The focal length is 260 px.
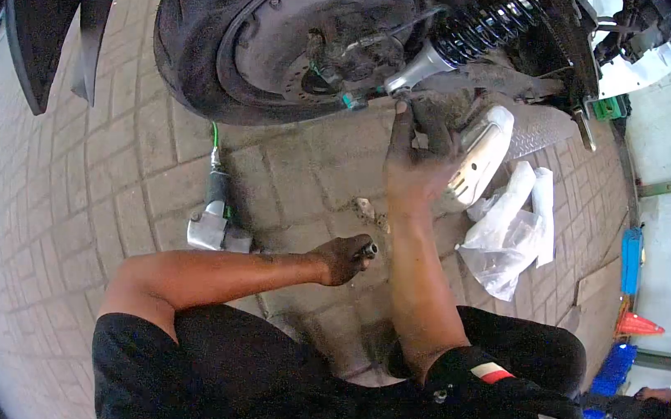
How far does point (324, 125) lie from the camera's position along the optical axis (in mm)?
619

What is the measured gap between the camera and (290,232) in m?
0.56

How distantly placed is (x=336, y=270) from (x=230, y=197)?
0.31 metres

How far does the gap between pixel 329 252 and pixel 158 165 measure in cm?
47.8

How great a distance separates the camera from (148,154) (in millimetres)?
508

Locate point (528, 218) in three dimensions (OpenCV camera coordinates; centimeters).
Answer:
(54.4, 2.6, 56.7)

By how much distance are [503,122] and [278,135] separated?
0.71 meters

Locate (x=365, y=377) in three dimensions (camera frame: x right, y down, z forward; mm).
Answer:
(80, 454, 574)

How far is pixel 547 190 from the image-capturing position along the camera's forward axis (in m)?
0.69

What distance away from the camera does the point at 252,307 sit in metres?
0.53

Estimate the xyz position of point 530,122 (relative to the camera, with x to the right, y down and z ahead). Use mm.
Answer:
(806, -357, 777)

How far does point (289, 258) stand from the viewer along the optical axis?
0.35 metres

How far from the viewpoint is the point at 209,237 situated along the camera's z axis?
0.47 m

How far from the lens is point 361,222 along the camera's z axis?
1.990 feet

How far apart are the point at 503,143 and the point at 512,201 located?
19.4cm

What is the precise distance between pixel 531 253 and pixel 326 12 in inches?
30.36

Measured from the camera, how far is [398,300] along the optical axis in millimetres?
312
